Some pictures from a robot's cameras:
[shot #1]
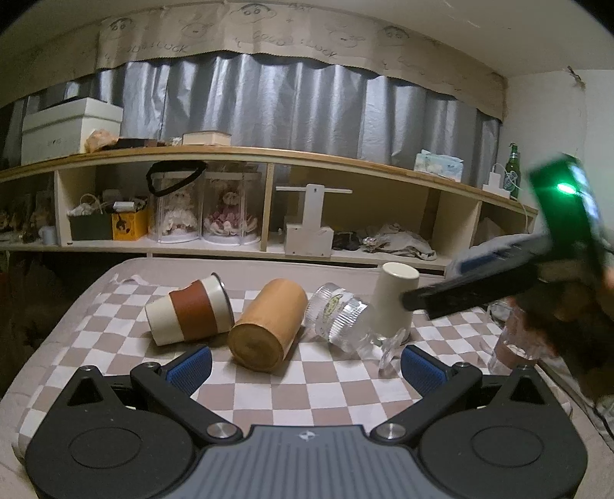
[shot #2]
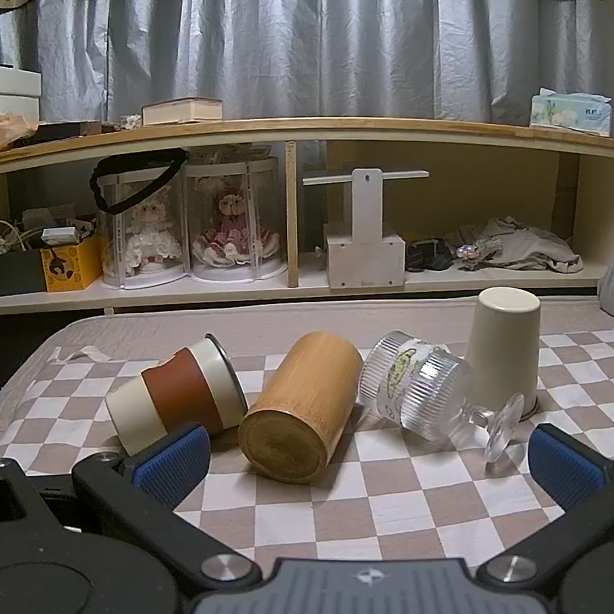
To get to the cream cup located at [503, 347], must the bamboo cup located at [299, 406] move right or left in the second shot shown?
right
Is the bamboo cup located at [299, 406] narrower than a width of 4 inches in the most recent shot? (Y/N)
Y
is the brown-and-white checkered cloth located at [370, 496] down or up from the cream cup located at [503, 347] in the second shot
down
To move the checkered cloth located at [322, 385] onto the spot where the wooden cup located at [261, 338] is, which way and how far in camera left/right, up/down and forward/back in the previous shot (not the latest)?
left by 2.6 inches; up by 2.2 inches; back by 0.4 inches
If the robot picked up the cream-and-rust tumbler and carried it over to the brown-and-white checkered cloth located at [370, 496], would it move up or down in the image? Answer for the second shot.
down
